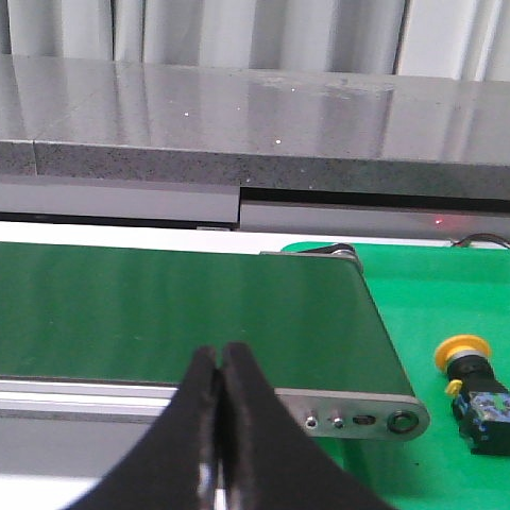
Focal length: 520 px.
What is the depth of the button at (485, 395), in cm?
33.2
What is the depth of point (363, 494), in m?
0.063
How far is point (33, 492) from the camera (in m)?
0.294
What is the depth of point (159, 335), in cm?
31.1
